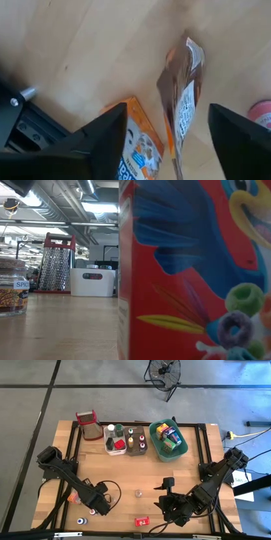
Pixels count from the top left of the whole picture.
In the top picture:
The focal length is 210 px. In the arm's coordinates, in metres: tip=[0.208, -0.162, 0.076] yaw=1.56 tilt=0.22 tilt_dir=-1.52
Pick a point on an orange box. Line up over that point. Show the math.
Orange box: pixel (136, 145)
Spot straight below the gripper: (180, 63)
Error right in the image ≈ -0.032 m
Error up in the image ≈ -0.067 m
Image right, in the arm's axes = (cos(yaw), sin(yaw)) = (cos(1.56), sin(1.56)) = (0.011, 1.000)
Image up, in the arm's axes = (-sin(yaw), cos(yaw)) = (-1.000, 0.011)
Move = error right × image right + error up × image up = -0.032 × (0.011, 1.000) + (-0.067) × (-1.000, 0.011) = (0.067, -0.033) m
New position = tip + move = (0.208, -0.162) + (0.067, -0.033) = (0.275, -0.195) m
Distance to move = √(0.067² + (-0.033)²) = 0.075 m
Lined up before moving (within 0.02 m)? 0.075 ≥ 0.02, so no
